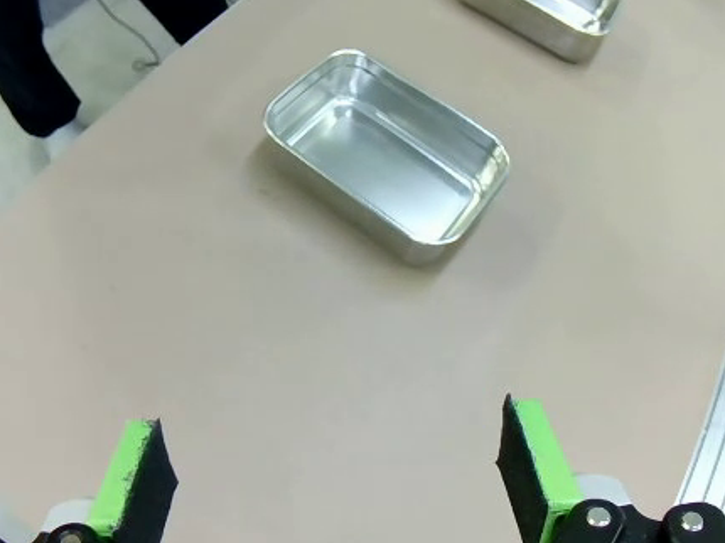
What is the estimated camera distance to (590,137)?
0.586 meters

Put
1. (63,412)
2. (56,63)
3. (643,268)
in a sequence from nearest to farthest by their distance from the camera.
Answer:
(63,412), (643,268), (56,63)

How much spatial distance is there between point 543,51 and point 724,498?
54.9 centimetres

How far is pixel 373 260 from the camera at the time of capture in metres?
0.488

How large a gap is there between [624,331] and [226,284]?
33.4cm

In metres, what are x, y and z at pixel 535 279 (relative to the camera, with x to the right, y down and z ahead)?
(0.146, 0.007, 0.503)

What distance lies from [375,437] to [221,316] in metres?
0.144

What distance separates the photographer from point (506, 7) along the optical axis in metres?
0.623

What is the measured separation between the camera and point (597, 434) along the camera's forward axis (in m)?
0.451

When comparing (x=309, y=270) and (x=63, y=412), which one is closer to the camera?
(x=63, y=412)

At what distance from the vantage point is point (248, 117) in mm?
531

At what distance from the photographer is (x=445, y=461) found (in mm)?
426

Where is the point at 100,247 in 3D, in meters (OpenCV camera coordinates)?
(-0.207, -0.018, 0.455)

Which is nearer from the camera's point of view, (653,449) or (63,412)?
(63,412)

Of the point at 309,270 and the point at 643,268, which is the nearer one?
the point at 309,270

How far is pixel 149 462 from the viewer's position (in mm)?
124

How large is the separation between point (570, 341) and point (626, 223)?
144 millimetres

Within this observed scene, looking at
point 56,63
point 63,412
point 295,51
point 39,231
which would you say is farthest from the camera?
point 56,63

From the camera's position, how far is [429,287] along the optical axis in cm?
48.4

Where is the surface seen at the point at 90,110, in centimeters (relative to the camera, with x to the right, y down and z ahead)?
(-76.1, -45.0, 155.9)

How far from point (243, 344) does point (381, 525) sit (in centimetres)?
16.4

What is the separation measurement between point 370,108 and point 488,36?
7.35 inches

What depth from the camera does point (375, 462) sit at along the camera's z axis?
41.8 cm
